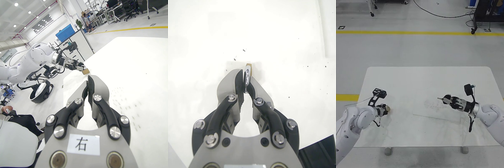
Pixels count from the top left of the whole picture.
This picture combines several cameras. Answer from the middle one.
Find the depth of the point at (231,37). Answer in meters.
around 0.156 meters
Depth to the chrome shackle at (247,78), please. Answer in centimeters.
around 10.9 centimeters
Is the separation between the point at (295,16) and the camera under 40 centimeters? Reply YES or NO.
YES
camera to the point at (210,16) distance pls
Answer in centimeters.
around 14.4 centimeters
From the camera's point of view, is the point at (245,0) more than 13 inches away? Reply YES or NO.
NO
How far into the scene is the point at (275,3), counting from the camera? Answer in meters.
around 0.149 meters
